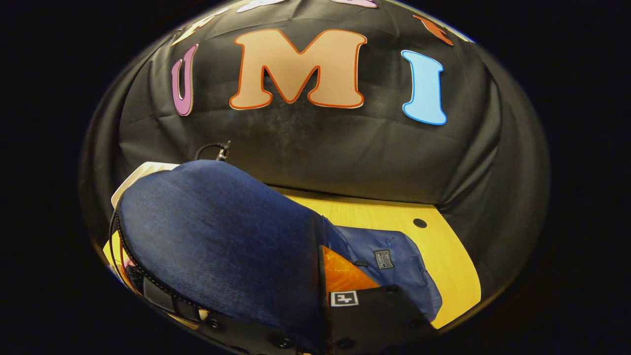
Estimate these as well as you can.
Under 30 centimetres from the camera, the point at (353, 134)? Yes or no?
No.

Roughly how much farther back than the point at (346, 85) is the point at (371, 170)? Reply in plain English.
The additional distance from the camera to the point at (371, 170), beyond the point at (346, 85), is 12.4 centimetres.

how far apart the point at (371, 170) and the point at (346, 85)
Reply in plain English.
A straight line from the point at (371, 170) to the point at (346, 85) would be 28.6 centimetres long.

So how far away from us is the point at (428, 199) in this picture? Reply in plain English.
From the look of it, the point at (428, 199) is 49.9 centimetres from the camera.

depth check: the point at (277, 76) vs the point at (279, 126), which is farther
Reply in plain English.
Ranking the point at (277, 76) and the point at (279, 126) by depth, the farther comes out as the point at (279, 126).

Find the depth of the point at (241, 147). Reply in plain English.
The camera sees the point at (241, 147) at a depth of 44.4 centimetres.

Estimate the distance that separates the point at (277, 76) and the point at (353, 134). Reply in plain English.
Between the point at (277, 76) and the point at (353, 134), the distance is 27.0 centimetres.

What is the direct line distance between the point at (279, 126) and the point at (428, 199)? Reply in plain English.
Taking depth into account, the point at (279, 126) and the point at (428, 199) are 60.0 centimetres apart.

